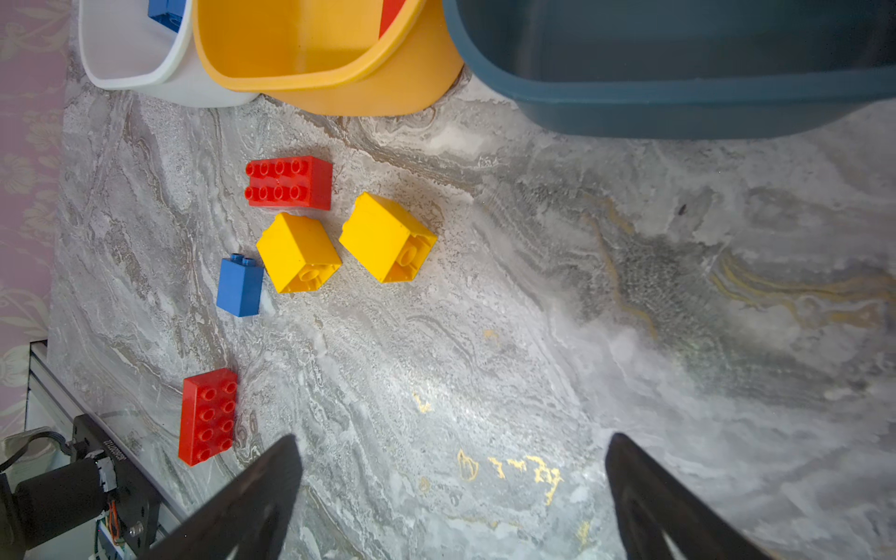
Query: If someone said the camera shows the blue brick at pixel <241, 273> on the gripper's left, would you agree or disagree?
Result: agree
Query: Hit the blue brick at pixel <241, 273> sideways toward the nearest side edge of the frame. Which way is that, right or left?
Result: left
Query: With the camera turning rightward, would whatever is at the centre of the current view leave the shot later or earlier than the white tub at pixel <135, 55>?
Result: later
